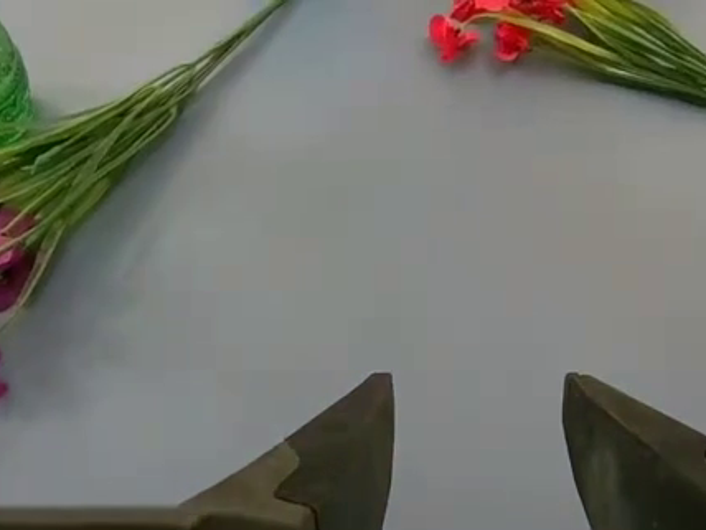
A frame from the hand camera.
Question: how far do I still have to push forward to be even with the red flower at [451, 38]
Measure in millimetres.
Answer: 260 millimetres.

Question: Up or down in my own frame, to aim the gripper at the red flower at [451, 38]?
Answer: Up.

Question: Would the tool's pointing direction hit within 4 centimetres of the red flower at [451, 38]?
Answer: No.

